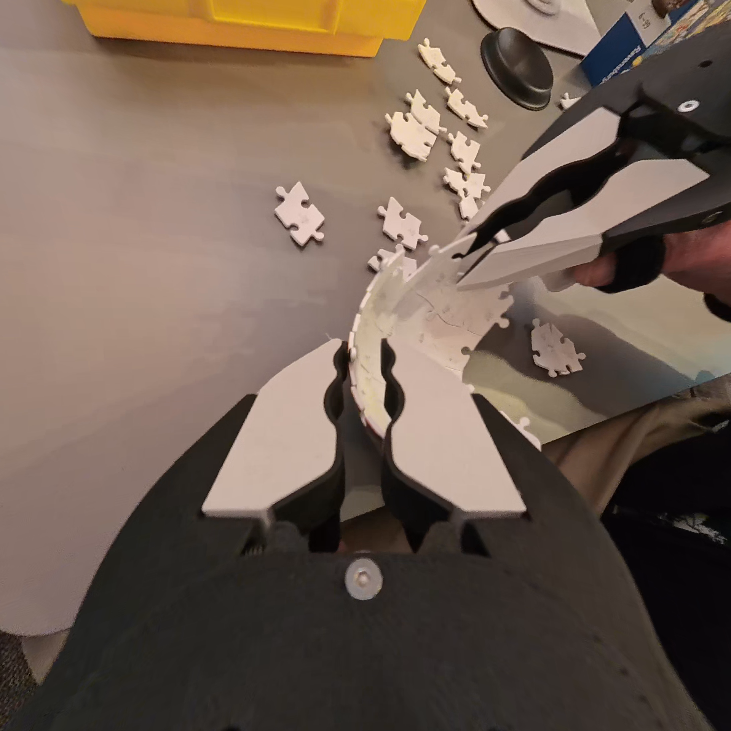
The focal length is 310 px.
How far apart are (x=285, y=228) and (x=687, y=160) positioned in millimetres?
192

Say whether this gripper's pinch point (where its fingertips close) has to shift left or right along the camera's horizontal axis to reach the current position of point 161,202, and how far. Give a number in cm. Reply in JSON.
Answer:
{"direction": "left", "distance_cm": 10.9}

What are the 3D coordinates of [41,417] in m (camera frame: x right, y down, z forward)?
(-0.135, 0.022, 0.127)

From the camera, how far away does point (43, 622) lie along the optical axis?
0.115 meters

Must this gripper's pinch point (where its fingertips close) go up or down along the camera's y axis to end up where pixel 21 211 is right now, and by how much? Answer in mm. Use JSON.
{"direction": "up", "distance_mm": 60}

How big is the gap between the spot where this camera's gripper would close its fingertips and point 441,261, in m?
0.064

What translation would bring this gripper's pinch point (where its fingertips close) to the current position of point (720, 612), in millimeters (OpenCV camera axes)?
(185, 139, 17)

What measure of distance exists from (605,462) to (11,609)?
14.13 inches

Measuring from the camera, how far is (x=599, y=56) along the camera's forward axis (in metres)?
0.354

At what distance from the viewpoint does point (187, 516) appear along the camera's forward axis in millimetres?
62

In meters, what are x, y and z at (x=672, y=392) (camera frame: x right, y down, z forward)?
(0.293, 0.026, 0.293)

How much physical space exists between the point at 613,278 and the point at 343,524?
196mm

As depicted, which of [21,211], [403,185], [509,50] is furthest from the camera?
[509,50]

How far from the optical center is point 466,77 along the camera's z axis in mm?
283

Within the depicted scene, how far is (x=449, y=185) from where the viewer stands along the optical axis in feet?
0.792

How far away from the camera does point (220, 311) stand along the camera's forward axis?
0.162 meters

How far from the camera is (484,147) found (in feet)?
0.888

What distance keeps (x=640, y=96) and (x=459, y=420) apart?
18.5 cm

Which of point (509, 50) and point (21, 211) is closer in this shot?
point (21, 211)

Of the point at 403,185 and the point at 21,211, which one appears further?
the point at 403,185

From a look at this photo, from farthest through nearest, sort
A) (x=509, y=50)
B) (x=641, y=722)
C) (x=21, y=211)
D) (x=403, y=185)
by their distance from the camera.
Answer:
1. (x=509, y=50)
2. (x=403, y=185)
3. (x=21, y=211)
4. (x=641, y=722)

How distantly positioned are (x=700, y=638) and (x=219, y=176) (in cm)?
36.1

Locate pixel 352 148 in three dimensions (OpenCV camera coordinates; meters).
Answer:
(-0.009, -0.154, 0.217)

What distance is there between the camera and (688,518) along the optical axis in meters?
0.195

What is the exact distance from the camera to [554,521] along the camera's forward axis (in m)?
0.061

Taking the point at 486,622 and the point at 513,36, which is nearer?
the point at 486,622

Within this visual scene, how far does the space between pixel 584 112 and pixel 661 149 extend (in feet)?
0.133
